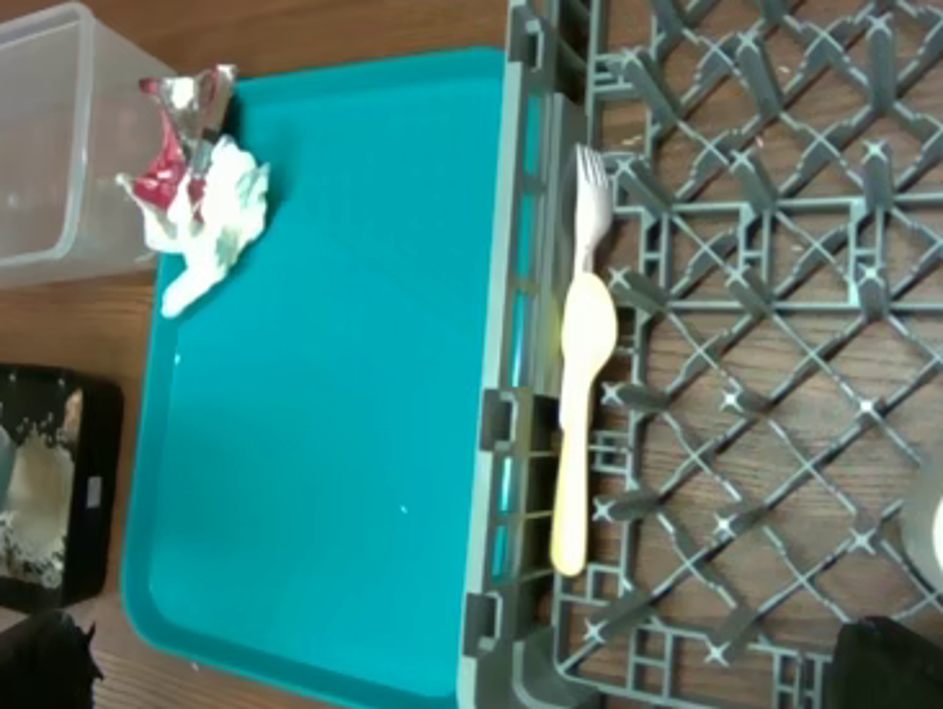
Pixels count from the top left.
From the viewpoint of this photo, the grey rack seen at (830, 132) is 40.2 cm away.
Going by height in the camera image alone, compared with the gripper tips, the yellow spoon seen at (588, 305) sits higher.
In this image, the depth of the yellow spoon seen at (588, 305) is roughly 42.5 cm.
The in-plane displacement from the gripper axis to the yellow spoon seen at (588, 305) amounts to 6.4 cm right and 8.4 cm down.
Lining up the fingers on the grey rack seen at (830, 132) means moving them 17.8 cm right and 0.0 cm up.
